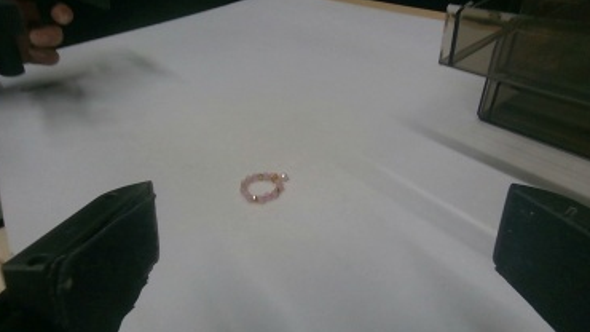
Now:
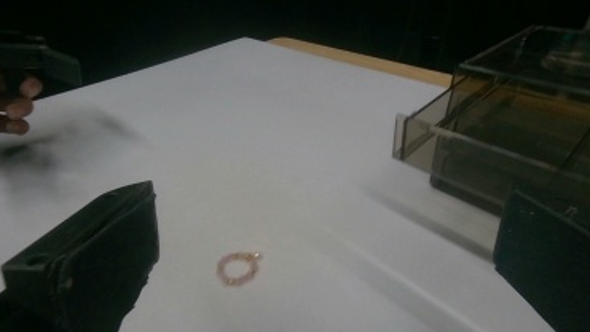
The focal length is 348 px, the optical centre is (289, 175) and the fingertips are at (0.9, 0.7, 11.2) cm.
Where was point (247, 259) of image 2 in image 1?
[273, 179]
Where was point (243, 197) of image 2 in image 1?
[272, 125]
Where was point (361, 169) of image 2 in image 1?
[400, 104]
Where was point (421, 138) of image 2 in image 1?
[474, 45]
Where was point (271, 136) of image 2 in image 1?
[305, 74]
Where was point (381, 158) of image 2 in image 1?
[423, 93]
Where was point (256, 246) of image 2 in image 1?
[282, 168]
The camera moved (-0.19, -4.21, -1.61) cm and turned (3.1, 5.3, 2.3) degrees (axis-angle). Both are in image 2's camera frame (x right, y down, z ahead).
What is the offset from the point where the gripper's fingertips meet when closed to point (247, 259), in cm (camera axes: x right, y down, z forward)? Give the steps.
Match in image 1: (273, 179)
Lens distortion: small
Corrected for the turn = (273, 179) rotated by (-3.1, -5.3, -2.3) degrees = (241, 199)
Parallax in y = 199 - 259 = -60 px
Pixels from centre = 199 - 175 = 24 px
Depth = (focal length * move down - pixels from centre * move ahead) / parallax = (348 * (-4.21) - 24 * (-1.61)) / (-60) = (-1465.08 - (-38.64)) / (-60) = -1426.44 / (-60) = 23.8 cm
Right of the camera = (x - centre x) * depth / focal length = (247 - 289) * 23.8 / 348 = -2.9 cm
Down from the camera = (y - centre y) * depth / focal length = (259 - 175) * 23.8 / 348 = 5.7 cm
From the fingertips = (right, down, depth) - fingertips = (-2.9, 5.7, 23.8) - (0.9, 0.7, 11.2) = (-3.8, 5.0, 12.6) cm
Between the fingers? no
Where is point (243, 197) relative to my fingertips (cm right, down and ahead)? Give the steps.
Match in image 1: (272, 125)
Lens distortion: small
Corrected for the turn = (272, 125) rotated by (-3.1, -5.3, -2.3) degrees = (238, 145)
Parallax in y = 145 - 197 = -52 px
Pixels from centre = 145 - 175 = -30 px
Depth = (focal length * move down - pixels from centre * move ahead) / parallax = (348 * (-4.21) - (-30) * (-1.61)) / (-52) = (-1465.08 - 48.3) / (-52) = -1513.38 / (-52) = 29.1 cm
Right of the camera = (x - centre x) * depth / focal length = (243 - 289) * 29.1 / 348 = -3.8 cm
Down from the camera = (y - centre y) * depth / focal length = (197 - 175) * 29.1 / 348 = 1.8 cm
From the fingertips = (right, down, depth) - fingertips = (-3.8, 1.8, 29.1) - (0.9, 0.7, 11.2) = (-4.7, 1.1, 17.9) cm
Between the fingers? no
